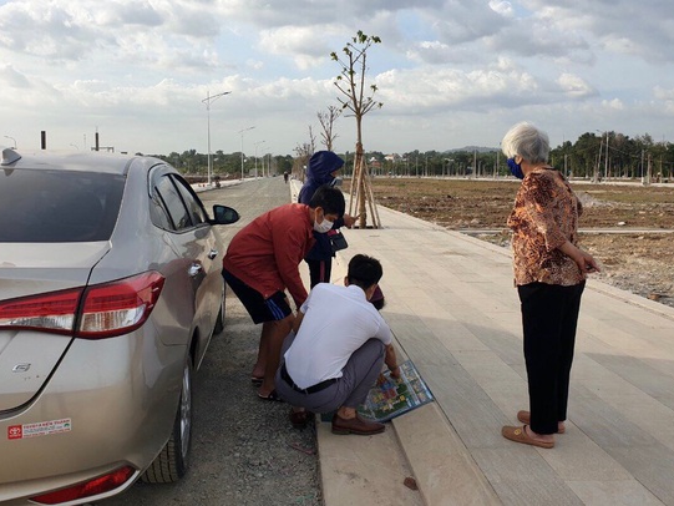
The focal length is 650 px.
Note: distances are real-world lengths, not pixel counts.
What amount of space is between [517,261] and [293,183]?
55.9 meters

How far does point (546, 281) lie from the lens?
306cm

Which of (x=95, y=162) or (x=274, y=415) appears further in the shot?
(x=274, y=415)

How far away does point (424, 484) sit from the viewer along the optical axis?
297cm

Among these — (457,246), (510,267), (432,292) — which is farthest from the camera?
(457,246)

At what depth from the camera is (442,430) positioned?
335cm

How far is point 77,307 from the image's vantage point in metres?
2.23

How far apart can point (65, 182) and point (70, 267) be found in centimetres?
99

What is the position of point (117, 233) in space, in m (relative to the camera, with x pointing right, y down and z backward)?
(-0.91, -0.08, -2.67)

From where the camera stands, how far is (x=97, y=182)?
3146 millimetres

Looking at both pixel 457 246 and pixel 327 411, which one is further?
pixel 457 246

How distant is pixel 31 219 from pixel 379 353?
1804 mm

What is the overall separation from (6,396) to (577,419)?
2.93 m

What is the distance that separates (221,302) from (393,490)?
8.77ft

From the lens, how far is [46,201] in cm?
289

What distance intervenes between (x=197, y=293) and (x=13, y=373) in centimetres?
149

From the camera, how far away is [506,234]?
14.9m

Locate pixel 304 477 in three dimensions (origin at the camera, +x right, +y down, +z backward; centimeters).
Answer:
(-16, 113, -324)

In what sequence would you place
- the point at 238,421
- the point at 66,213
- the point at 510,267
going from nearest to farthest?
the point at 66,213, the point at 238,421, the point at 510,267

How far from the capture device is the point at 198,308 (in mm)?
3557

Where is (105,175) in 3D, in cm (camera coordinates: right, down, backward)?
(-116, -39, -323)

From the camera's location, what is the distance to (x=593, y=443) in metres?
3.34

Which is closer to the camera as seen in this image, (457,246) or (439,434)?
(439,434)
